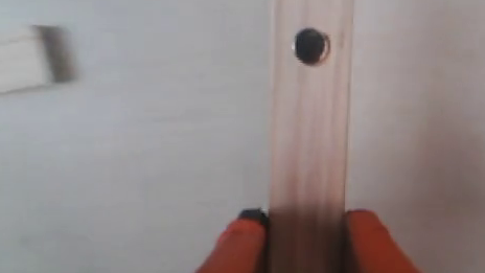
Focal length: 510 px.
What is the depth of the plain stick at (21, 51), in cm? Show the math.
Physical span ≈ 1.9 cm
Edges: (17, 29), (28, 90)
Span in the image = √((28 - 17)² + (90 - 29)²) = 62 px
Depth = focal length × physical span / span in the image = 510 × 1.9 / 62 = 15.6 cm
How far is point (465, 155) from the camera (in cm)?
15.3
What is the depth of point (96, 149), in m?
0.16
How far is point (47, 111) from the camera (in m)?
0.16
